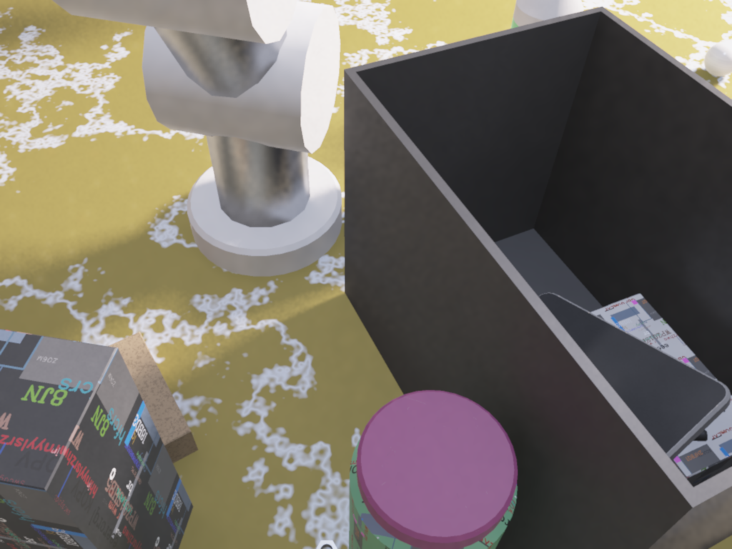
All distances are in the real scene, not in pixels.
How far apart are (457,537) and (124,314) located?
36.7 centimetres

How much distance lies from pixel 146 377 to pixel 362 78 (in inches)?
10.30

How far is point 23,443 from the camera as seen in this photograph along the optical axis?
0.268 meters

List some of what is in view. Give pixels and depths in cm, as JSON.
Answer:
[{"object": "jar", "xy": [431, 476], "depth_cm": 30.6}]

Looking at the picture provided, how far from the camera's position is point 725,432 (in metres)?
0.404

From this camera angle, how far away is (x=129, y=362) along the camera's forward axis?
486mm

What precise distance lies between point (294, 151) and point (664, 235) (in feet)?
0.943

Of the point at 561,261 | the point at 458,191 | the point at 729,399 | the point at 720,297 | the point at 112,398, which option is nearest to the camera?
the point at 112,398

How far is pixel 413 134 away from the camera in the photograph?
0.462 metres

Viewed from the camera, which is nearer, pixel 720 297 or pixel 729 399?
pixel 729 399

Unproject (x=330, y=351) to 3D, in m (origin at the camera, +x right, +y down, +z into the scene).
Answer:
(-0.029, 0.062, 0.532)

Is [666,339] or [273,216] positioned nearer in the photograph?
[666,339]

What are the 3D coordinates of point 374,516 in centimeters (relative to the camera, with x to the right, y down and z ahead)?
(0.4, 11.2, 30.4)

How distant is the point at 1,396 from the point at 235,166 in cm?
28.2

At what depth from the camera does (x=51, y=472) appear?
26.0 cm

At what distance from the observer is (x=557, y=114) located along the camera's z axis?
51.7 cm

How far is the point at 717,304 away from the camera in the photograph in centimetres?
44.6

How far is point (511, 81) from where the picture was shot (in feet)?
1.537
